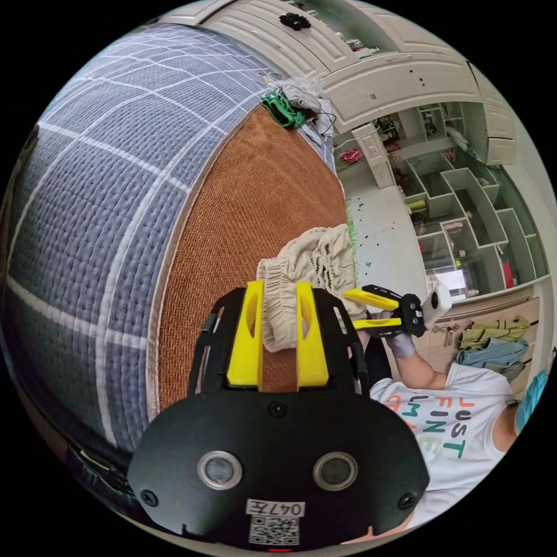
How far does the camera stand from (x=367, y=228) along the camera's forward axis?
2.507 meters

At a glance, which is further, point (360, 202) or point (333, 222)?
point (360, 202)

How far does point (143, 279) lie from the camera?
0.683ft

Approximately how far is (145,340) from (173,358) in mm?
54

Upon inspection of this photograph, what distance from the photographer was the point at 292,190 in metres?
0.627

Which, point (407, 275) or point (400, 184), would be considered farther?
point (400, 184)

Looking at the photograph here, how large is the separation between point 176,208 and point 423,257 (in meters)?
3.178

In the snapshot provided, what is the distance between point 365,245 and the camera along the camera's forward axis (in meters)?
2.466

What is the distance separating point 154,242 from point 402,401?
939 mm

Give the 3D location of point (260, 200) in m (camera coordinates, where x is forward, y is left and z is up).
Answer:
(0.463, 0.059, 0.254)

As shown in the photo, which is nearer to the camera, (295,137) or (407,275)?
(295,137)

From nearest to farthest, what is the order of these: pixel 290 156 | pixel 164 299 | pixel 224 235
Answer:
pixel 164 299 < pixel 224 235 < pixel 290 156

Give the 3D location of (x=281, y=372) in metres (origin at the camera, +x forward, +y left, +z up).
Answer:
(0.393, -0.004, -0.233)

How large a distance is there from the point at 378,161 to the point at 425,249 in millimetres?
1642

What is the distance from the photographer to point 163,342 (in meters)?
0.213

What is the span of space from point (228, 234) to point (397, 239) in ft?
8.915

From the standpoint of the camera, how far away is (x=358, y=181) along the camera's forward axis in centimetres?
272.2

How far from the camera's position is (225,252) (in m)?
0.346

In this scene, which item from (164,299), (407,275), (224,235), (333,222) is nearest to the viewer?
(164,299)

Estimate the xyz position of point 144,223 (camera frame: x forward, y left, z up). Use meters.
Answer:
(0.216, 0.240, 0.106)

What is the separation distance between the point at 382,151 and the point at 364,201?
1087 mm

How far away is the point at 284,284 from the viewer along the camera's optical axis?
36.2 cm

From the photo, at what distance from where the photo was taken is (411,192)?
7.562ft
